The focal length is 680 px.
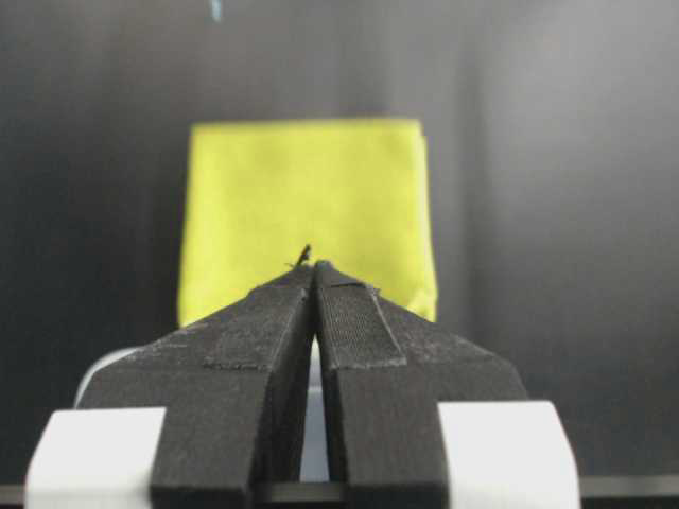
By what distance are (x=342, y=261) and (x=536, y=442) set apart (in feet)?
1.048

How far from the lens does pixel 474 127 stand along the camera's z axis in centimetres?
46.1

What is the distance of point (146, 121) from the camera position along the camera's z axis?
466 millimetres

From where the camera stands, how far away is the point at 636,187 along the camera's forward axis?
44.0cm

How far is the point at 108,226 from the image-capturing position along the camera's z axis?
439 mm

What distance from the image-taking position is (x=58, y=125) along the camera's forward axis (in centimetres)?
46.7

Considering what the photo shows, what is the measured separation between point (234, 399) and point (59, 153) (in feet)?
1.355

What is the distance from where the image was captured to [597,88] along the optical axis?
1.532 feet

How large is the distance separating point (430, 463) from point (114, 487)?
1.56 inches

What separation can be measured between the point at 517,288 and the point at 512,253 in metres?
0.023

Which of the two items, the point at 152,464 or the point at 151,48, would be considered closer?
the point at 152,464

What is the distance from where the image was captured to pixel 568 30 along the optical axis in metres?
0.486

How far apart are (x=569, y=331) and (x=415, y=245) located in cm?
10.7

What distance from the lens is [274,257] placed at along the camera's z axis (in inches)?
16.12

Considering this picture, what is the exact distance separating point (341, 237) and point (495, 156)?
124 mm

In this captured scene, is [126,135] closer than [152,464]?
No

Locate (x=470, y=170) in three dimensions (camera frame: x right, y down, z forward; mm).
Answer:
(95, -53, 450)

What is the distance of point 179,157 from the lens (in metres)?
0.456

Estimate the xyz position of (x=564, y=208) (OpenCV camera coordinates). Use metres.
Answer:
(0.154, -0.027, 0.438)

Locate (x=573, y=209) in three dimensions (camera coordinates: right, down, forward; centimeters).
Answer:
(15.9, -2.6, 43.7)
